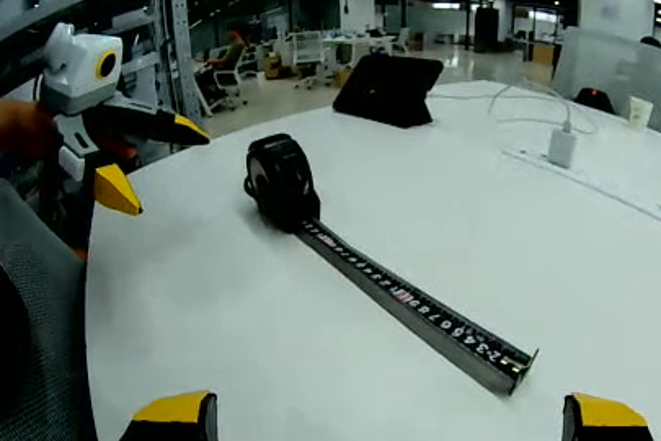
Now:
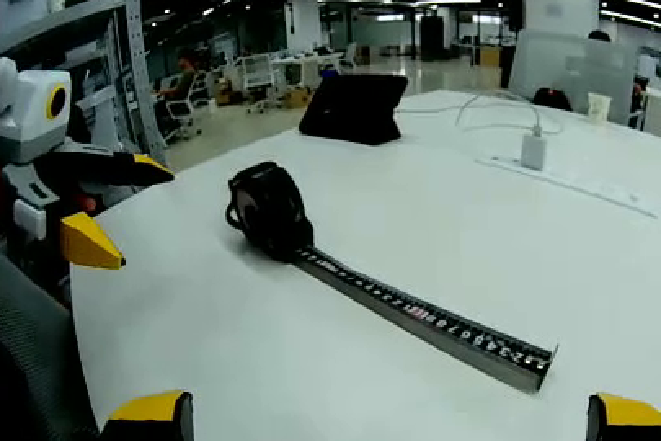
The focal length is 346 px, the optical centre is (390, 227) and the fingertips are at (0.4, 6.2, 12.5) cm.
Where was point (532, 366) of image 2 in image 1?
[507, 369]
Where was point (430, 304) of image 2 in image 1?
[416, 288]
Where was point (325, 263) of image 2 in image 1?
[325, 237]
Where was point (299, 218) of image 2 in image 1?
[307, 191]
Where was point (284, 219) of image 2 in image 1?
[293, 191]
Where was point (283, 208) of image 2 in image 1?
[291, 180]
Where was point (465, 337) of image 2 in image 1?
[445, 327]
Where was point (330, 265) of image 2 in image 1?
[329, 239]
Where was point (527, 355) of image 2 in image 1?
[505, 355]
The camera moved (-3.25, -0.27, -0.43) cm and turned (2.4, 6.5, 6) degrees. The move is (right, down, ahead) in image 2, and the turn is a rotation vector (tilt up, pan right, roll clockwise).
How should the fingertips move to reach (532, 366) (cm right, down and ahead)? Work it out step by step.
Same point in image 1: (507, 369)
Lens distortion: too large to triangulate
Estimated depth ~ 19.2 cm
Right of the camera ~ 8.9 cm
Down from the camera ~ 8.7 cm
From the fingertips = (right, down, depth) - fingertips = (8.9, 8.7, 19.2) - (0.4, 6.2, 12.5) = (8.5, 2.5, 6.7) cm
Would the fingertips close on that exact spot? no
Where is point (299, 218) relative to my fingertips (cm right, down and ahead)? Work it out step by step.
Same point in image 1: (307, 191)
Lens distortion: small
Without the rotation = (307, 191) rotated by (-2.4, -6.5, -6) degrees = (262, 216)
Parallax in x = 262 - 299 = -37 px
Pixels from centre = 262 - 390 = -128 px
Depth = (focal length * move right - pixels from centre * move ahead) / parallax = (346 * (-3.25) - (-128) * (-0.43)) / (-37) = (-1124.5 - 55.04) / (-37) = -1179.54 / (-37) = 31.9 cm
Right of the camera ~ -8.6 cm
Down from the camera ~ -0.9 cm
From the fingertips = (right, down, depth) - fingertips = (-8.6, -0.9, 31.9) - (0.4, 6.2, 12.5) = (-9.0, -7.1, 19.4) cm
Would the fingertips close on that exact spot? no
